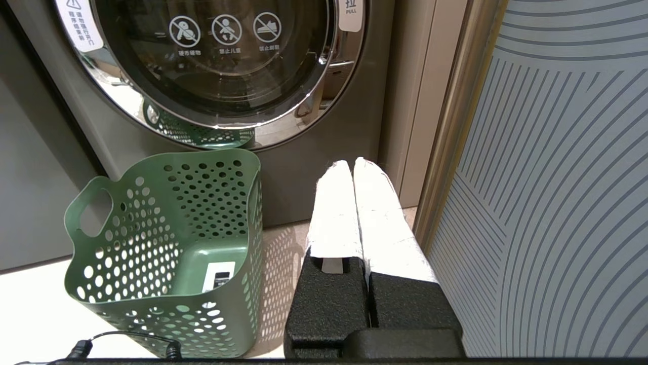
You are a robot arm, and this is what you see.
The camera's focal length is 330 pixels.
**Question:** How far away does point <560, 146> sit from the point where this was shot? (in cm) Return JSON.
**Answer:** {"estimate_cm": 29.3}

**Question:** Give me the depth of point <548, 24>. (in cm) Return JSON.
**Answer:** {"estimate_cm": 27.8}

**Question:** point <75, 61> vs point <288, 218>, which is further away
Return JSON.
**Answer:** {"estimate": "point <288, 218>"}

**Question:** Checking: how far is point <78, 321> from my camera right now? (in cm) Return JSON.
**Answer:** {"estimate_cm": 75.1}

**Question:** Work out how far point <75, 61> is from point <128, 139>. (in cm) Return JSON.
**Answer:** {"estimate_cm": 17.1}

**Question:** Tell me the distance between the camera and point <72, 97>. (in cm) Return JSON.
**Answer:** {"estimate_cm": 62.8}

**Question:** Find the distance between point <128, 139> and the camera. (in cm) Return JSON.
**Answer:** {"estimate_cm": 69.3}

**Question:** Could you work out the distance between point <548, 24> and point <560, 146>? (in cm) Return JSON.
**Answer:** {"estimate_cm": 10.7}

